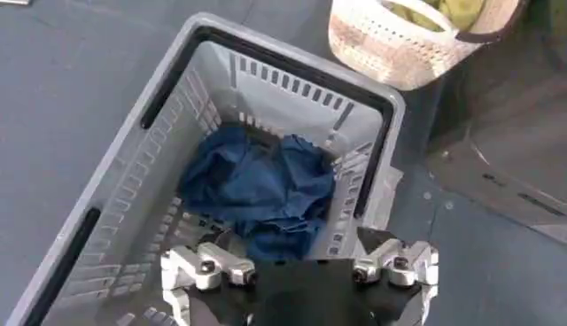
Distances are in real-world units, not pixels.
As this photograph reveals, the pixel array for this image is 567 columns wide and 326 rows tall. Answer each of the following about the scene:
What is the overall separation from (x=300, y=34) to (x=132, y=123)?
478mm

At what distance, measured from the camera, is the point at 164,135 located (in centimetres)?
39.6

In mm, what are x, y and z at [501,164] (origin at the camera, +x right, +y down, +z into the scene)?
(338, -4, 451)

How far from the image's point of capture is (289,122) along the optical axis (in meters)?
0.500

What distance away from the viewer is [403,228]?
0.572m

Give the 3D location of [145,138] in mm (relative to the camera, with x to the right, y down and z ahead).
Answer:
(-172, -35, 361)

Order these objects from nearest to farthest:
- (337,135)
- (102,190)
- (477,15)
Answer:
1. (102,190)
2. (337,135)
3. (477,15)

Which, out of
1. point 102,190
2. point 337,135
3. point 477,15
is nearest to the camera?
point 102,190

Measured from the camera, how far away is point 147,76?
615 millimetres

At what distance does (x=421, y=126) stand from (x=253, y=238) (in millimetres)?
435

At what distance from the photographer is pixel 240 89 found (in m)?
0.464

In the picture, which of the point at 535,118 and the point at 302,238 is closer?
the point at 535,118

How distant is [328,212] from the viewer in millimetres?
475

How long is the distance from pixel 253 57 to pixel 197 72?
0.087 metres

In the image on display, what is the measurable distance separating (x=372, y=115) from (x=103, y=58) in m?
0.576

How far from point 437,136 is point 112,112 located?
0.659 meters

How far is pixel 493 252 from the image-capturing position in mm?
574

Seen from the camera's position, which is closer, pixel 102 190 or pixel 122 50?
pixel 102 190

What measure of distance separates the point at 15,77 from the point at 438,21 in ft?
2.585

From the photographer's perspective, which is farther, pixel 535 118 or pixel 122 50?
pixel 122 50

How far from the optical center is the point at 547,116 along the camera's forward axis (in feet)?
1.161

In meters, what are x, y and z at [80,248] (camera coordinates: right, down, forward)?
(-0.222, 0.089, 0.315)

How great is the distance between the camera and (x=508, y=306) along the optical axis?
54.9cm
